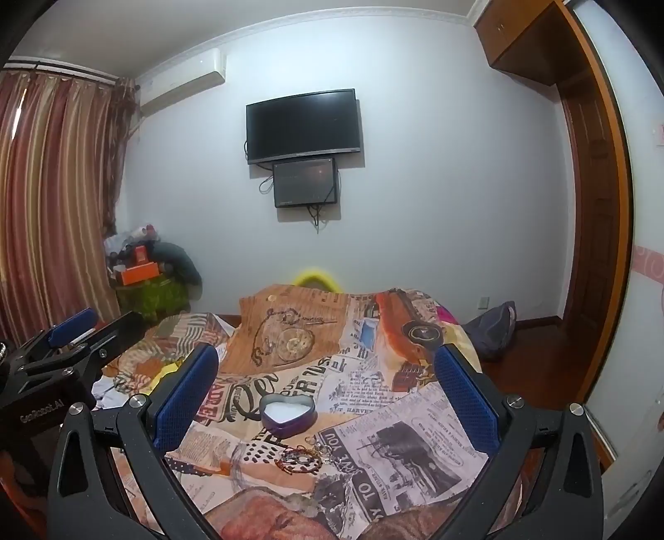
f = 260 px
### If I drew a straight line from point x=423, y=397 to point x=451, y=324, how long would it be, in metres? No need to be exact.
0.5 meters

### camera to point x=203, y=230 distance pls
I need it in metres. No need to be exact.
1.7 meters

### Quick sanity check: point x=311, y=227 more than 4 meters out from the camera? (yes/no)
no

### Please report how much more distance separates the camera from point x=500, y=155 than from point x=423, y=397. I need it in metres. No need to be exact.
0.9 meters

